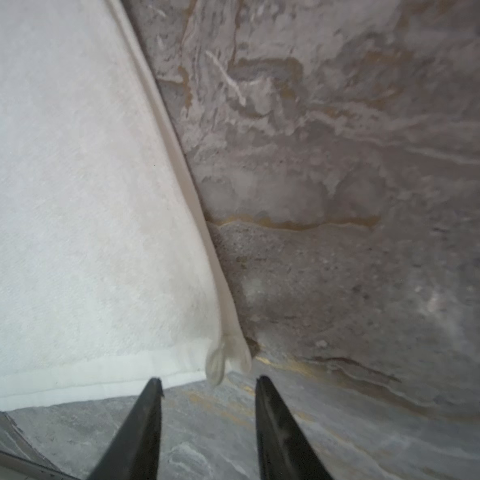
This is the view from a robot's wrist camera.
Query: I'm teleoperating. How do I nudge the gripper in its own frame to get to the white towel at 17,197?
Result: Left by 94 mm, up by 43 mm, forward by 70 mm.
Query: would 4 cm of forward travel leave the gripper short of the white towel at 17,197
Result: Yes.
